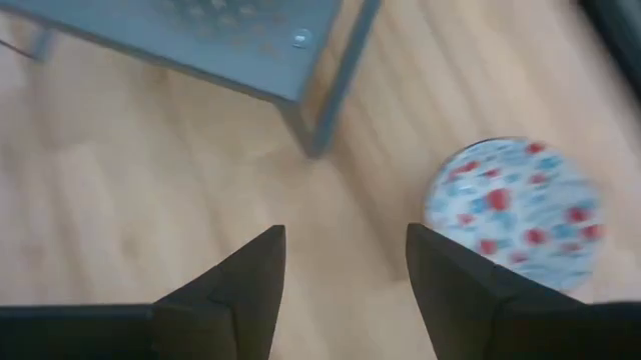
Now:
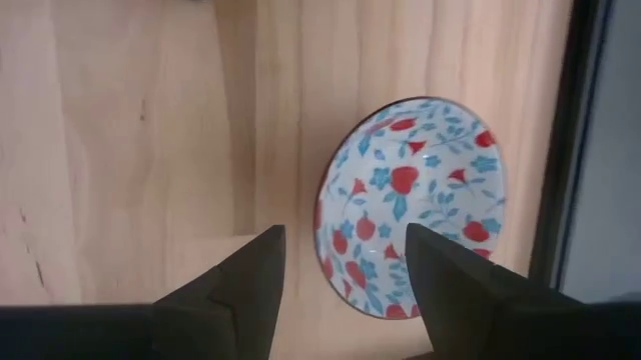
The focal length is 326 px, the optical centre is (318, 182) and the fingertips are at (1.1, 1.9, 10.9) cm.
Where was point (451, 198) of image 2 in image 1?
[544, 201]
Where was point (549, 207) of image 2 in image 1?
out of view
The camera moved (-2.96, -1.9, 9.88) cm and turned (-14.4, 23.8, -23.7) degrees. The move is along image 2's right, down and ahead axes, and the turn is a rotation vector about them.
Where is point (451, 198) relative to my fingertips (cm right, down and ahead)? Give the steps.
Same point in image 1: (544, 201)
Lens distortion: small
With the camera's turn undone = (544, 201) rotated by (14.4, -23.8, 23.7) degrees = (377, 173)
Shift in x = 377 - 451 = -74 px
Pixels from centre = 377 - 318 = 59 px
Depth = (focal length × move right - pixels from centre × move ahead) / shift = (326 × (-2.96) - 59 × 9.88) / (-74) = (-964.96 - 582.92) / (-74) = -1547.88 / (-74) = 20.9 cm
Right of the camera = (x - centre x) × depth / focal length = (451 - 318) × 20.9 / 326 = 8.5 cm
Down from the camera = (y - centre y) × depth / focal length = (198 - 182) × 20.9 / 326 = 1.0 cm
Offset = (right, down, depth) - fingertips = (8.5, 1.0, 20.9) - (1.1, 1.9, 10.9) = (7.4, -0.9, 10.0) cm
Between the fingers? no
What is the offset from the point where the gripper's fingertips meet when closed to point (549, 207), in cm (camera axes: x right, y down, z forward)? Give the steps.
Same point in image 1: out of view, so can't triangulate
Depth ≈ 27.6 cm
Right of the camera ≈ 19.8 cm
Down from the camera ≈ 2.1 cm
Offset = (right, down, depth) - fingertips = (19.8, 2.1, 27.6) - (1.1, 1.9, 10.9) = (18.7, 0.2, 16.7) cm
Between the fingers? no
